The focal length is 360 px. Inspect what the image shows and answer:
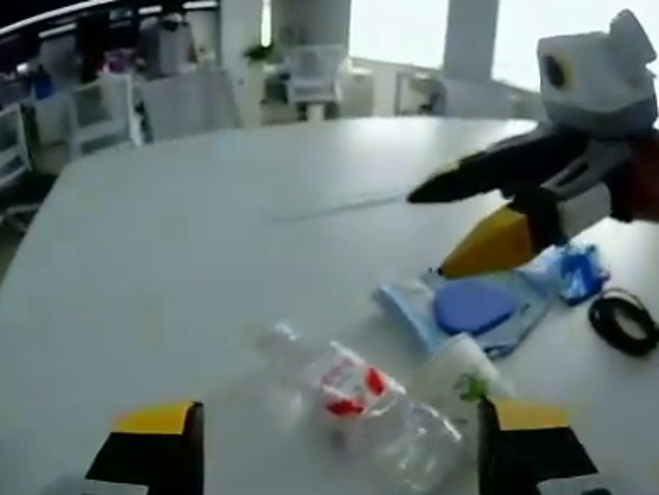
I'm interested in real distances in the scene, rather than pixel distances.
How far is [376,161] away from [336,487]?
27.06 inches

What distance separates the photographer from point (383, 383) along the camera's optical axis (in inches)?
9.02

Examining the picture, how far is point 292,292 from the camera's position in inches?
15.52

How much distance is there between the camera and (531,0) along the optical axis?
1.927m

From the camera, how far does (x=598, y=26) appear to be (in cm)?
154.8

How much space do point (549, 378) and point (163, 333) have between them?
0.387 metres

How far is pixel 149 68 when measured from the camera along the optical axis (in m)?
2.257

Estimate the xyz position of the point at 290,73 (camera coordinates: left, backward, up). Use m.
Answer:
(0.340, -2.875, 1.516)

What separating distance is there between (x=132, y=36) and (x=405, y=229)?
3.202 metres

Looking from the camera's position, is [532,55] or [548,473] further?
[532,55]

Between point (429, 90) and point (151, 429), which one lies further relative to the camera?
point (429, 90)

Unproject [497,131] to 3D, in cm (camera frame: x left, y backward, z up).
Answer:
(-64.0, -122.1, 44.5)

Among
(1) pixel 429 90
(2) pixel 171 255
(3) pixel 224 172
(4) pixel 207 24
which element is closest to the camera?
(2) pixel 171 255

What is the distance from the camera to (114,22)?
88.42 inches

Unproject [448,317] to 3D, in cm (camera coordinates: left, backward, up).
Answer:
(-12.1, -34.8, -7.1)

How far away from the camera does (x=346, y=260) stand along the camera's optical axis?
45.1 centimetres

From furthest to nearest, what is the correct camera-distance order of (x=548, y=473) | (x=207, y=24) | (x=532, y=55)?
(x=207, y=24) > (x=532, y=55) > (x=548, y=473)

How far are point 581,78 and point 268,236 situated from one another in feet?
1.381

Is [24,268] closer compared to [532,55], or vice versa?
[24,268]

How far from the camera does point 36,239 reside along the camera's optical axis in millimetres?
464

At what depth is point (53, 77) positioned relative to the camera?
3855mm

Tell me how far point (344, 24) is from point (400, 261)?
4.637m

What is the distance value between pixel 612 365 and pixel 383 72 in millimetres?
3782
